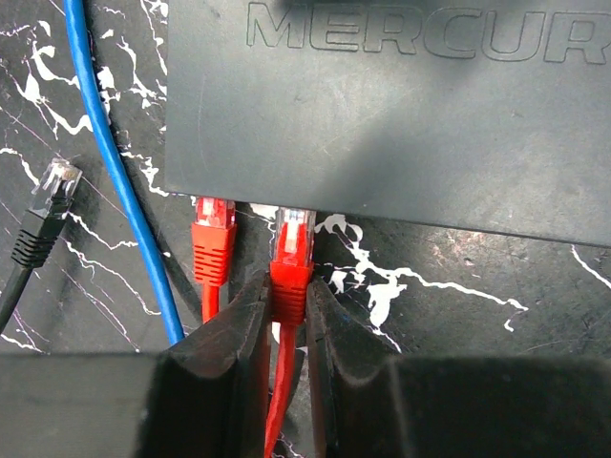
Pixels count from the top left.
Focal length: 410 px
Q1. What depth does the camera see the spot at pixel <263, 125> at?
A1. The depth is 4.6 in.

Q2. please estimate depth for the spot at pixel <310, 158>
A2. Its depth is about 4.6 in.

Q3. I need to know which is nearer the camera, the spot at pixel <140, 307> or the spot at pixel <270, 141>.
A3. The spot at pixel <270, 141>, by the look of it.

